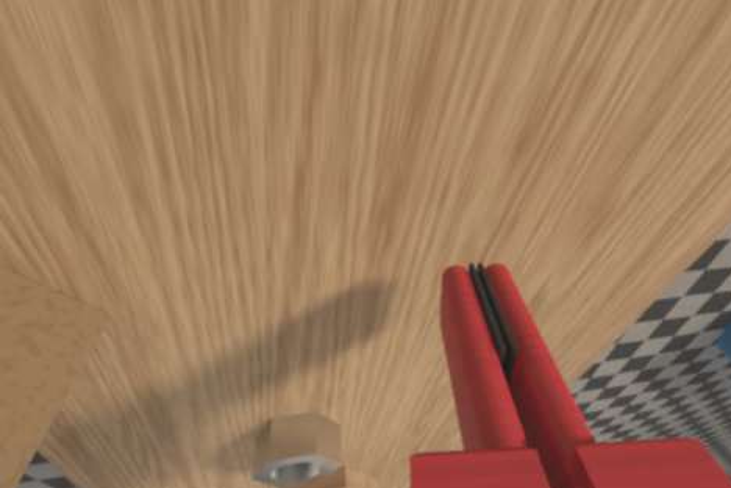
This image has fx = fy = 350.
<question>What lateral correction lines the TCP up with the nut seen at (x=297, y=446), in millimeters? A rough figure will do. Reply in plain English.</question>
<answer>Roughly 60 mm to the left for the nut seen at (x=297, y=446).</answer>
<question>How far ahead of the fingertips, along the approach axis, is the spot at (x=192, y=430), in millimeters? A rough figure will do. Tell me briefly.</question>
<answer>Still 13 mm.</answer>
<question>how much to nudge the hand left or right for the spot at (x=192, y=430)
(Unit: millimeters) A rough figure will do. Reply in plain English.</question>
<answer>104 mm to the left to line up with the spot at (x=192, y=430).</answer>
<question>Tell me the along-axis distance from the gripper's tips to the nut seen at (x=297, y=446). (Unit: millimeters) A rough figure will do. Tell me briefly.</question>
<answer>Roughly 6 mm.</answer>
